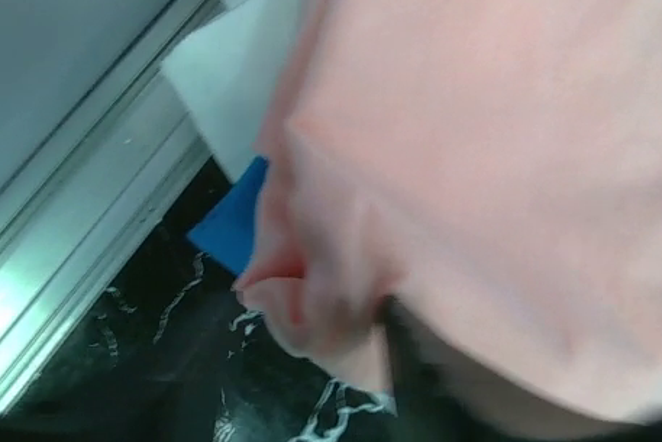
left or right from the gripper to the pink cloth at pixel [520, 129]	right
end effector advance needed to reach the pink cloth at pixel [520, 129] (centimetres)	6
